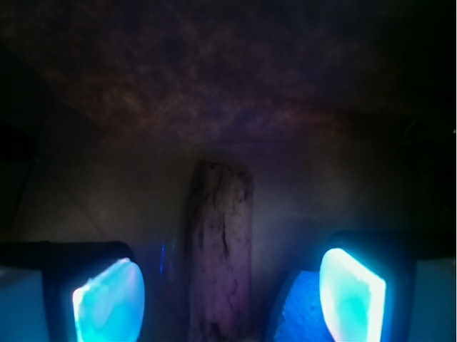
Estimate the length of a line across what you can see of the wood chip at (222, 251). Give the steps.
Physical span ≈ 2.1 cm
Edge pixels: (185, 250), (250, 252)
Span in pixels = √((250 − 185)² + (252 − 250)²) = 65 px
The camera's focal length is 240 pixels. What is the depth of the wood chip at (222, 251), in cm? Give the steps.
Depth = focal length × physical span / span in pixels = 240 × 2.1 / 65 = 7.8 cm
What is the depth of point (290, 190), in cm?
8.7
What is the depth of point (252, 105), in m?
0.081
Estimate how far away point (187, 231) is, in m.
0.078
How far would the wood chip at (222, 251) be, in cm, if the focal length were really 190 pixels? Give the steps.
Depth = focal length × physical span / span in pixels = 190 × 2.1 / 65 = 6.1 cm
